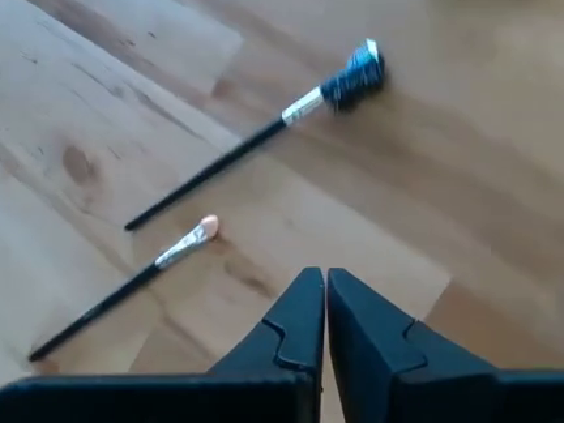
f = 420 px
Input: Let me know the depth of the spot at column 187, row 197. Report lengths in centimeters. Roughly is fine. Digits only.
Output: 21
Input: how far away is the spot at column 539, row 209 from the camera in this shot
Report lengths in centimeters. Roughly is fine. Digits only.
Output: 15
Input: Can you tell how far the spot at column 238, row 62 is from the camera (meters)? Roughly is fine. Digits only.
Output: 0.21
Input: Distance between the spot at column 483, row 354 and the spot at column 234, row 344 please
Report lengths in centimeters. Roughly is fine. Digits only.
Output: 10
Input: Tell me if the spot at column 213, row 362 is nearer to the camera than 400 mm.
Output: yes
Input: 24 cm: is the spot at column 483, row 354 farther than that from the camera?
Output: no
